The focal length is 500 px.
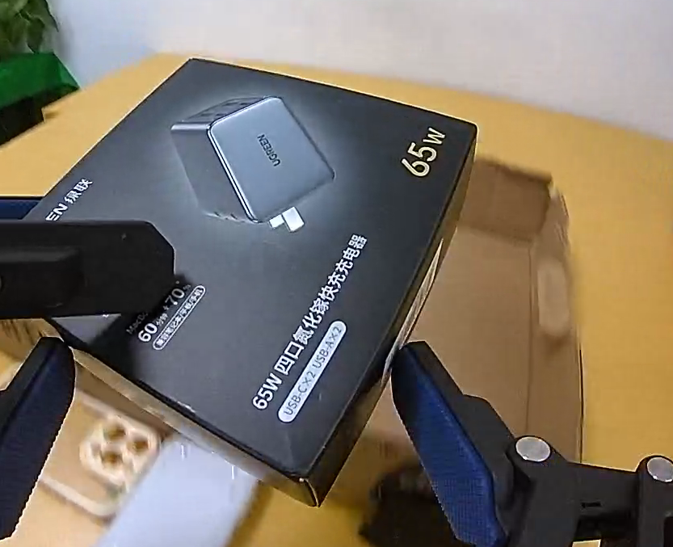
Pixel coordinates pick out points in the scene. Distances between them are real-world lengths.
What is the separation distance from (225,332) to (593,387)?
39.6cm

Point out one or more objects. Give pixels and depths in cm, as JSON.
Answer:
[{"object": "phone case", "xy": [108, 452], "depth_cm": 29.7}, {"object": "power bank", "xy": [173, 525], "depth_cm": 25.3}]

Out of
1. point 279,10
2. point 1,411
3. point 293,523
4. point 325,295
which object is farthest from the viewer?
point 279,10

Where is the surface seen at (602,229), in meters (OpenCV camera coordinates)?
(0.352, -0.044, 0.580)

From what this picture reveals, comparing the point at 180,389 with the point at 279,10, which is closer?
the point at 180,389

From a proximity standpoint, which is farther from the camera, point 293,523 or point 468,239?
point 468,239

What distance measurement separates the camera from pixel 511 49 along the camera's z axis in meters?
0.863

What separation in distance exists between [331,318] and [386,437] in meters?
0.164

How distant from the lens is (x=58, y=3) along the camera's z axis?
101.5 cm

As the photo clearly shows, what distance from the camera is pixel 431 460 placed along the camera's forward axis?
0.327 ft

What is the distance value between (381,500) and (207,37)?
1.039 m

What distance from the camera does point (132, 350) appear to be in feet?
0.320

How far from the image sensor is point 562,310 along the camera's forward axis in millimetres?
351

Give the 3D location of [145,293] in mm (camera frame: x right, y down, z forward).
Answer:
(-39, 5, 96)

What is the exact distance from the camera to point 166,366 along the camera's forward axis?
0.316ft

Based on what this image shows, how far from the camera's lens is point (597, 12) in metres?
0.764

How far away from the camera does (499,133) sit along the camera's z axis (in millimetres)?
783

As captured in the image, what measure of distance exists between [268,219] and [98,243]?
1.61 inches
